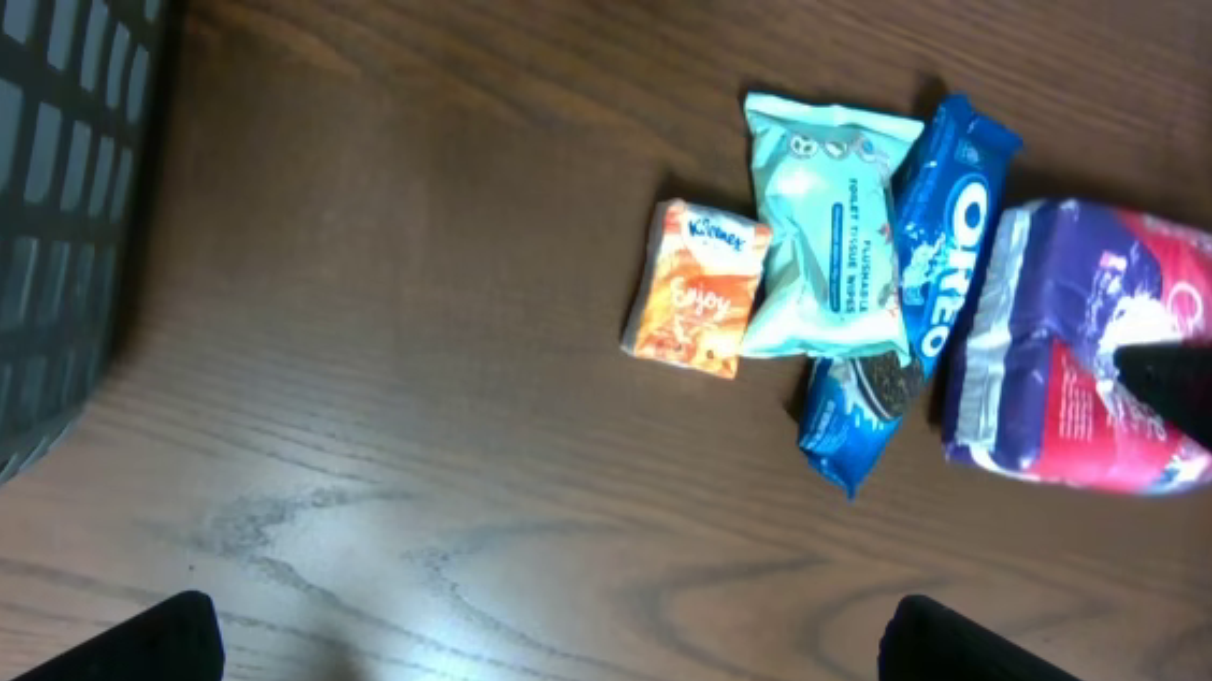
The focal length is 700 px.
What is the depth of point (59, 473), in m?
0.306
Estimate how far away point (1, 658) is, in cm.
31.2
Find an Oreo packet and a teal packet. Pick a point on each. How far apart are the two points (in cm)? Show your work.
Oreo packet: pixel (864, 387), depth ≈ 33.4 cm
Teal packet: pixel (830, 149), depth ≈ 31.1 cm
Offset in the image plane ≈ 11.0 cm
Depth offset = 33.4 - 31.1 = 2.3 cm
Straight-line distance = √(offset in the image plane² + depth offset²) = √(11.0² + 2.3²) = 11.2 cm
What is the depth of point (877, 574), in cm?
38.3
